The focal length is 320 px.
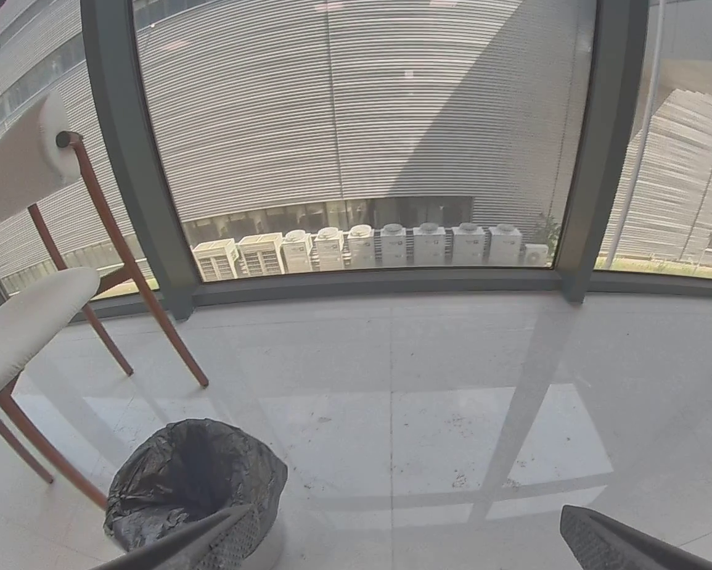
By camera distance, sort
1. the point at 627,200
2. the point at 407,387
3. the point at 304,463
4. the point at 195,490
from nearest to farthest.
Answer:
1. the point at 195,490
2. the point at 304,463
3. the point at 407,387
4. the point at 627,200

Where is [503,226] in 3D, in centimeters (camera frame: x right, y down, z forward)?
(51.3, -22.3, 106.6)

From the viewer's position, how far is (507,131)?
910mm

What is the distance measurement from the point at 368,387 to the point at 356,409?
75 mm

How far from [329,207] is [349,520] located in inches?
36.47

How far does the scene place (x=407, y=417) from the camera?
688 millimetres

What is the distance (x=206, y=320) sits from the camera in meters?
1.164

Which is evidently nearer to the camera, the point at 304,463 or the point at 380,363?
the point at 304,463

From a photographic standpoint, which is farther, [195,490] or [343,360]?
[343,360]

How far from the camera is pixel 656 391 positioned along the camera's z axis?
0.594 metres

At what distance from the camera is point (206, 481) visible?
0.449 meters

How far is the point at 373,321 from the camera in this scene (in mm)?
1014

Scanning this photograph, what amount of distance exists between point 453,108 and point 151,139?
0.968m

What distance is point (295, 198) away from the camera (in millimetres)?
1100

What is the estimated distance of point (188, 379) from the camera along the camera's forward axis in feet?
2.945

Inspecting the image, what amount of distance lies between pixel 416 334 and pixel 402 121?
0.645 m

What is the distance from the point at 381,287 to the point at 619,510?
0.967 m

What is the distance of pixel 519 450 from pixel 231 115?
123.0 centimetres

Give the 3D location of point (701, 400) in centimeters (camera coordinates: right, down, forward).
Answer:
(95.0, 26.8, 52.2)

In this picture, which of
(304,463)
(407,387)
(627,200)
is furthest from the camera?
(627,200)

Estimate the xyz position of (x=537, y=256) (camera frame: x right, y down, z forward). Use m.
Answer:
(0.678, -0.130, 1.100)

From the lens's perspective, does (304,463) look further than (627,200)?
No

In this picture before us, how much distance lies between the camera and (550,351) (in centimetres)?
78.9
